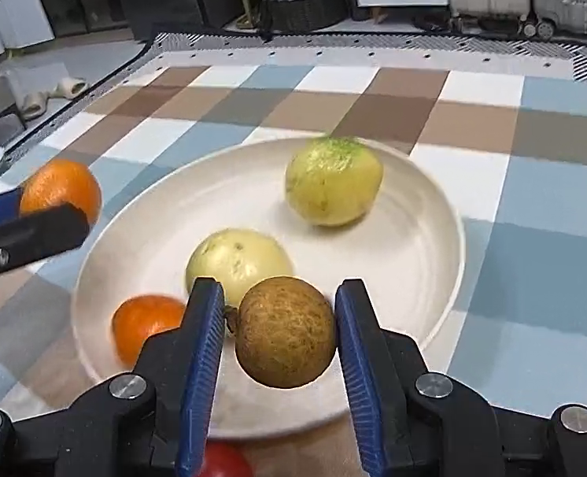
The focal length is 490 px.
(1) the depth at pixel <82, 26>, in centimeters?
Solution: 263.4 cm
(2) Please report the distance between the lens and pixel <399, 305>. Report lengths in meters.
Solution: 0.231 m
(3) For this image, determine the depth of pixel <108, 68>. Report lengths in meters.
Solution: 2.224 m
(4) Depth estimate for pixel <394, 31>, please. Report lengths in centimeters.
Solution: 177.7 cm
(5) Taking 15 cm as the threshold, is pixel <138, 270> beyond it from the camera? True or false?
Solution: True
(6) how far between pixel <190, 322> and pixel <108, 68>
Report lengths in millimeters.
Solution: 2474 mm
